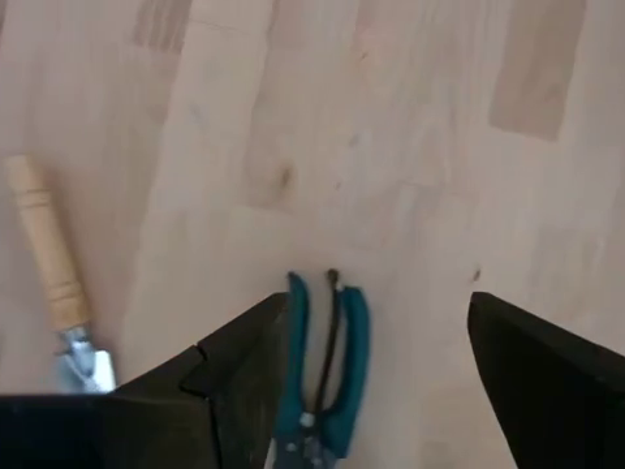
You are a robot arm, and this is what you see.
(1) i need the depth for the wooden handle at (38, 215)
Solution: Somewhere near 23.1 cm.
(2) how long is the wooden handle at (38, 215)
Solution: Looks like 10.1 cm.
